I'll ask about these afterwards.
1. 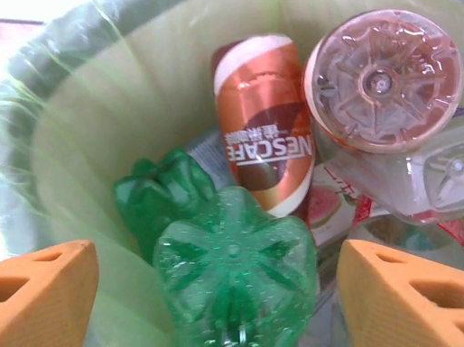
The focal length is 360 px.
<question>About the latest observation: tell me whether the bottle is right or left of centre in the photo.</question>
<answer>right</answer>
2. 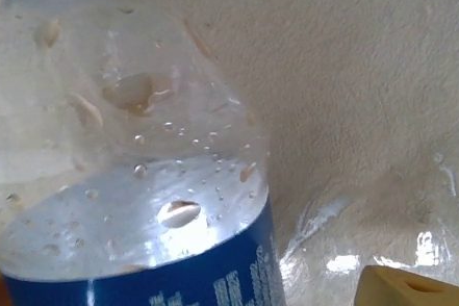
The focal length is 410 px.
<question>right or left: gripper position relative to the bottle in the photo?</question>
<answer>right</answer>
